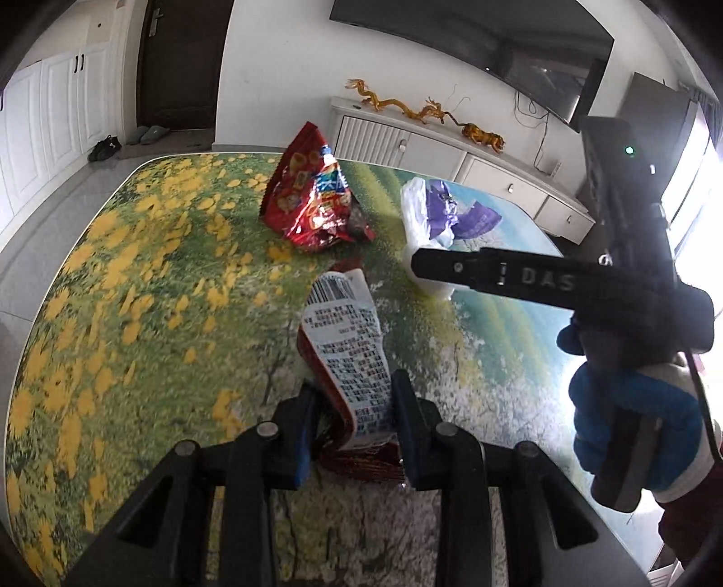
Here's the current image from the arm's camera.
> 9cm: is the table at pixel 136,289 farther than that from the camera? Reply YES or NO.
YES
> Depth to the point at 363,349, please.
around 10.9cm
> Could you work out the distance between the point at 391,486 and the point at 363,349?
around 6.6cm
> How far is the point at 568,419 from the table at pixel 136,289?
around 31.2cm
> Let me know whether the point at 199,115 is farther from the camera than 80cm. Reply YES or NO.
YES
